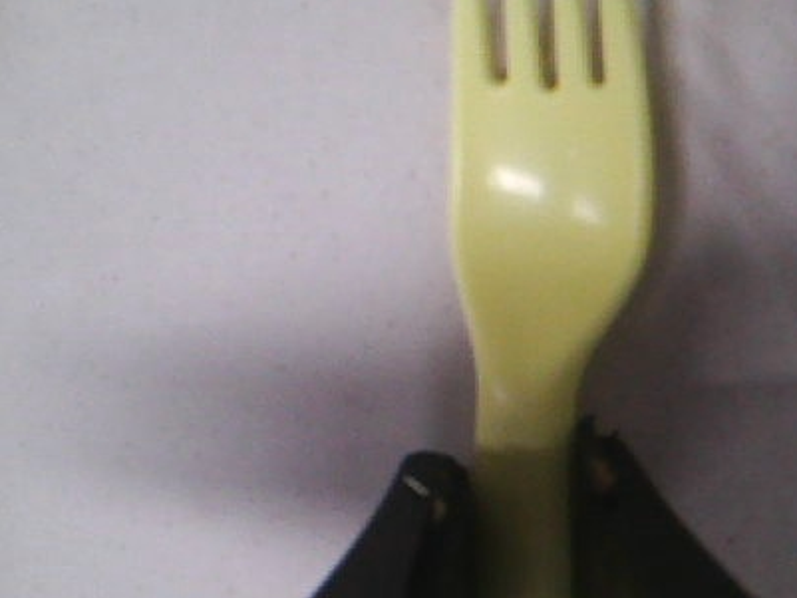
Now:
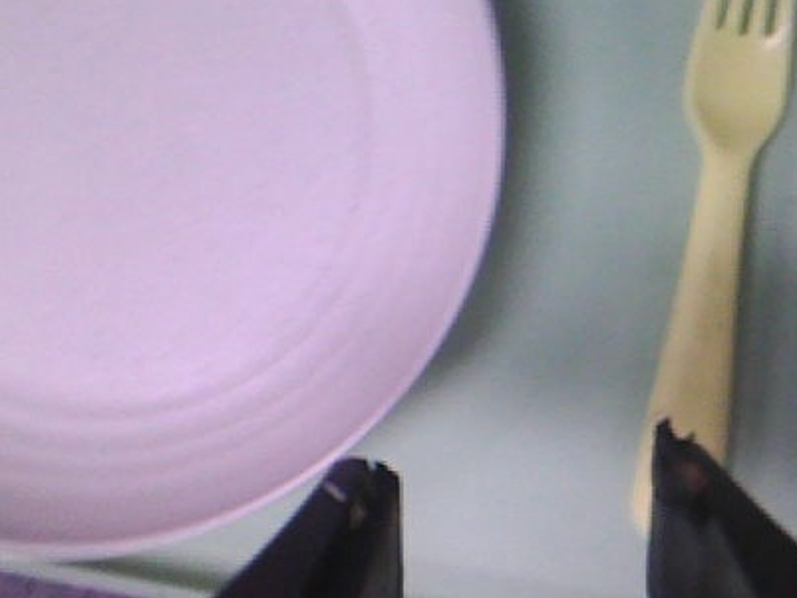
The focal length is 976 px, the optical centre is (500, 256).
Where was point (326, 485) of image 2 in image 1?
on the gripper
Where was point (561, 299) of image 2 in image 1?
out of view
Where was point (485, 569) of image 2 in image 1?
out of view
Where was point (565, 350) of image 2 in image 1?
out of view
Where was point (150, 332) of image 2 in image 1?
out of view
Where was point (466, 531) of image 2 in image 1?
out of view
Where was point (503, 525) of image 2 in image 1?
out of view
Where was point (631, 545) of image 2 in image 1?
out of view
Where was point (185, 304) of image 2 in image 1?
out of view
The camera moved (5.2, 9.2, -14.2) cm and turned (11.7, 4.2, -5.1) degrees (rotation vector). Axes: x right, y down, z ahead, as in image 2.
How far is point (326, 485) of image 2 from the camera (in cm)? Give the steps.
Match in image 1: it moves with the camera, so can't triangulate
Depth by eye ≈ 10.4 cm
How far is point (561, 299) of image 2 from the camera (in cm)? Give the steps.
Match in image 1: out of view, so can't triangulate
Depth by eye ≈ 26.0 cm
